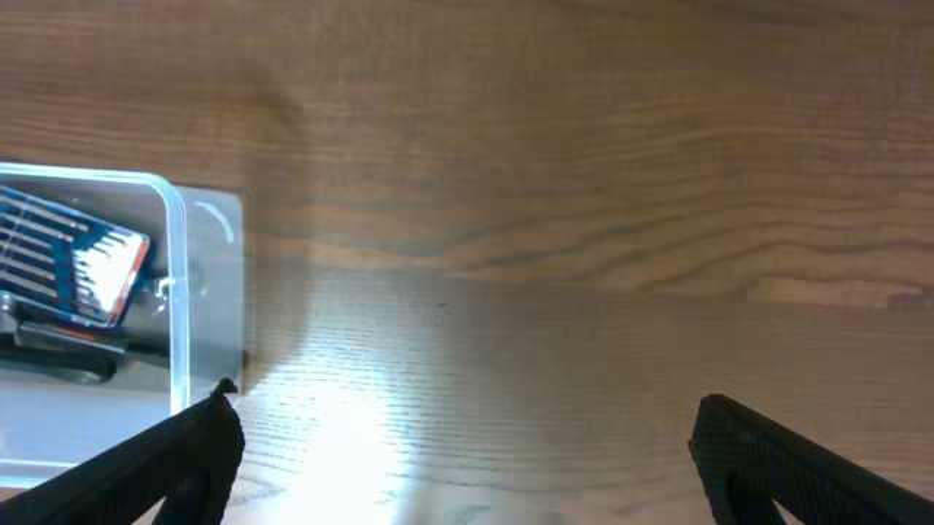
How far would the fingers have to move in a straight line to touch the container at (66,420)? Measure in centimetres. No need to be exact.

43

